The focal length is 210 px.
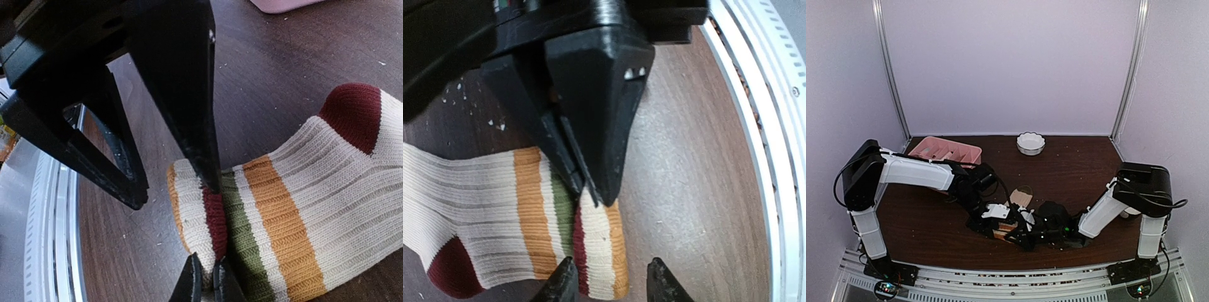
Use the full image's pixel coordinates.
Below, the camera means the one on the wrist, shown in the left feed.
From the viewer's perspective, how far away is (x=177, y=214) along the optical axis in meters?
0.096

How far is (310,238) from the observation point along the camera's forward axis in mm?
81

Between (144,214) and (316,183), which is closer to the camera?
(316,183)

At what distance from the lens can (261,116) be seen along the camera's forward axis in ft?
0.447

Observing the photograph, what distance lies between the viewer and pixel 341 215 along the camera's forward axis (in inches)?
3.14

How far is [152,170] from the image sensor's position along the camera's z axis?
157 millimetres

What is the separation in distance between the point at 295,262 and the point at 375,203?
0.046 metres

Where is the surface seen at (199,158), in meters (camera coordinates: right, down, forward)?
(-0.002, 0.003, 0.075)

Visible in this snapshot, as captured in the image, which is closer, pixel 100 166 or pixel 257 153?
pixel 100 166

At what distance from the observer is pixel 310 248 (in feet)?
0.258

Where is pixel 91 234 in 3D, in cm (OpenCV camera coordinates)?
(-9.5, 7.1, 15.3)

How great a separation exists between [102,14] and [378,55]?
0.581 ft

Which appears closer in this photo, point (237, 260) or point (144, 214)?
point (237, 260)

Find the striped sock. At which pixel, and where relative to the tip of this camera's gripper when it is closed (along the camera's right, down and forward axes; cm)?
(315,195), offset (5.1, -3.3, -0.2)

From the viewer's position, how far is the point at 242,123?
5.54 inches

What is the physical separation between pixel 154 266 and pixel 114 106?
95 mm

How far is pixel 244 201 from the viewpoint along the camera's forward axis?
10.3 centimetres

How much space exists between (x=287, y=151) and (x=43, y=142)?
0.382 feet
